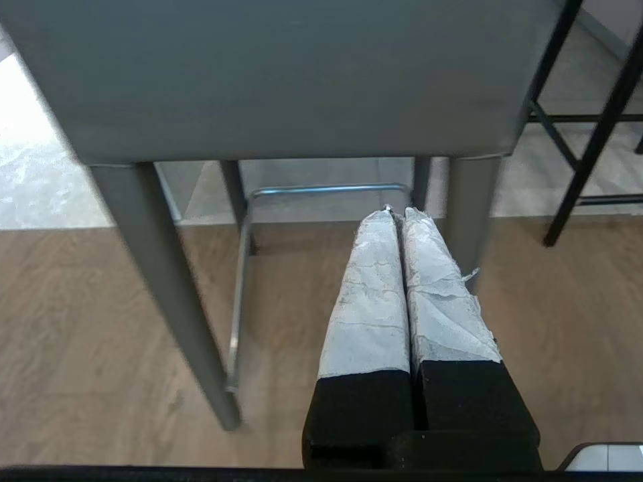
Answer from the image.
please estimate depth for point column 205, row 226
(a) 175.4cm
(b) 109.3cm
b
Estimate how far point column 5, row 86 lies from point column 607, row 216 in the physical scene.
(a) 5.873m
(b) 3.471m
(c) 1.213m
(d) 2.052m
d
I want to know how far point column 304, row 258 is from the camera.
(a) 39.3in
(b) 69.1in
a
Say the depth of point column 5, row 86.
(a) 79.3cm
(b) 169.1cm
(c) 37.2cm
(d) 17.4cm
b
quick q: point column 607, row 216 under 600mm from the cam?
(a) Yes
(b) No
b
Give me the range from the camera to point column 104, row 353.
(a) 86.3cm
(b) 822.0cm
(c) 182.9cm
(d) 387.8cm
a
